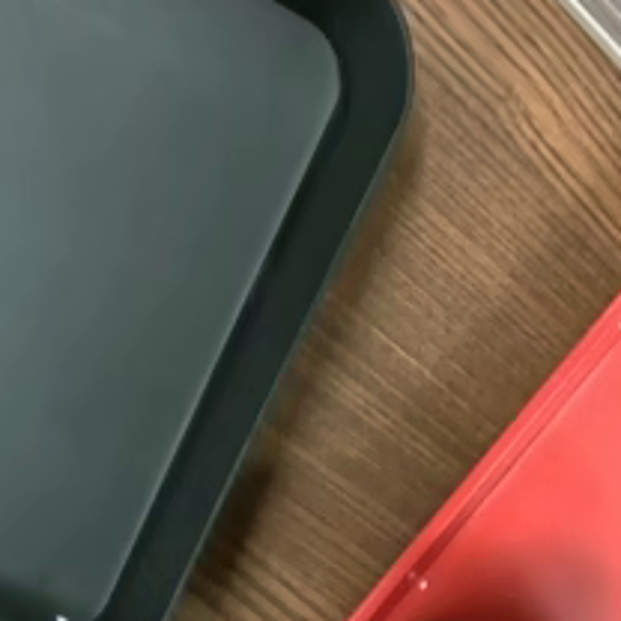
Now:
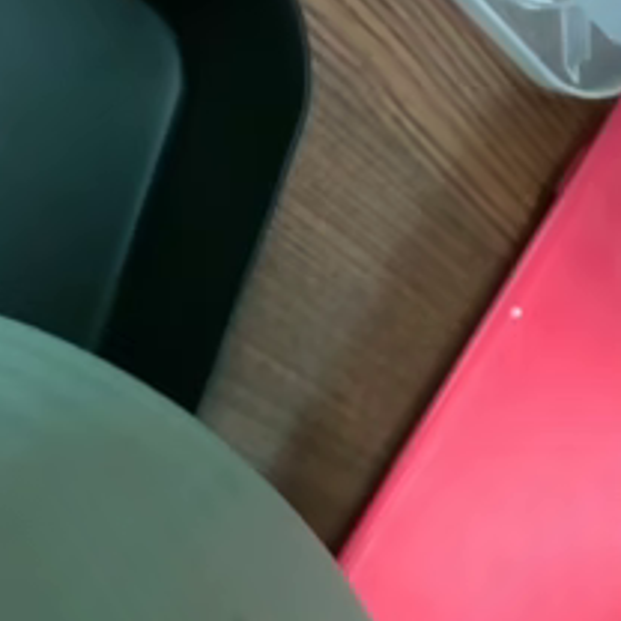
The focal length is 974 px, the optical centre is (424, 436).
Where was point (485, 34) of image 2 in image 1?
out of view
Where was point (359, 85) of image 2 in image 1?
[501, 111]
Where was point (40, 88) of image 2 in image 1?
[224, 92]
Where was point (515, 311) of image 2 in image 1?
out of view
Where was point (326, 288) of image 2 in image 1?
[451, 287]
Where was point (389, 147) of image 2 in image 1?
[523, 168]
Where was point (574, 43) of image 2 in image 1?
out of view
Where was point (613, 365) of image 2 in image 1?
out of view
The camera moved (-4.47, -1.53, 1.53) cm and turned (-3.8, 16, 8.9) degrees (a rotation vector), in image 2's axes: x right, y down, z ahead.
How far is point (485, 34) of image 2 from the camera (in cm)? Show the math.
Match in image 1: out of view, so can't triangulate
Depth by eye ≈ 21.3 cm
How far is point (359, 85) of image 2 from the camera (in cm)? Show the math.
Match in image 1: (501, 111)
Lens distortion: small
With the camera's turn undone = (501, 111) rotated by (3.8, -16, -8.9) degrees = (166, 42)
Disparity in x = 166 - 359 = -193 px
Pixels from centre = 166 - 424 = -258 px
Depth = (focal length × move right - pixels from centre × move ahead) / disparity = (974 × (-4.47) - (-258) × 1.53) / (-193) = (-4353.78 - (-394.74)) / (-193) = -3959.04 / (-193) = 20.5 cm
